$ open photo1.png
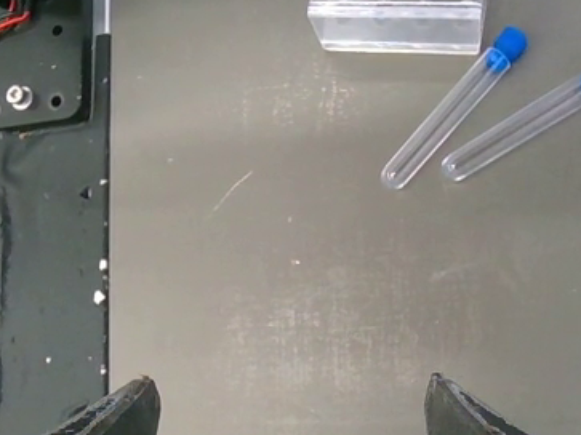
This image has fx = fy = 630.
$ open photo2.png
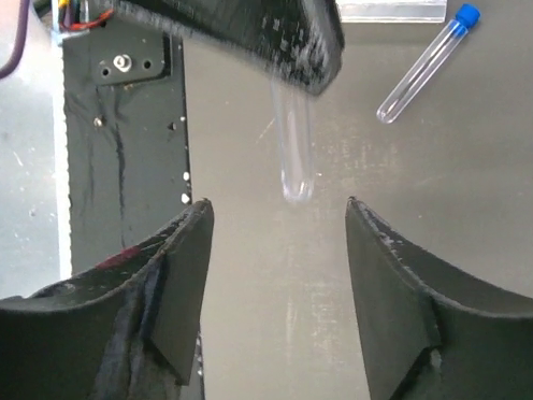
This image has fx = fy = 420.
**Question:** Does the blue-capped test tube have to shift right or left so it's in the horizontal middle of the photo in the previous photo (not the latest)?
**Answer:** left

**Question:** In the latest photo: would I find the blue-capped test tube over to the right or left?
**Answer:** right

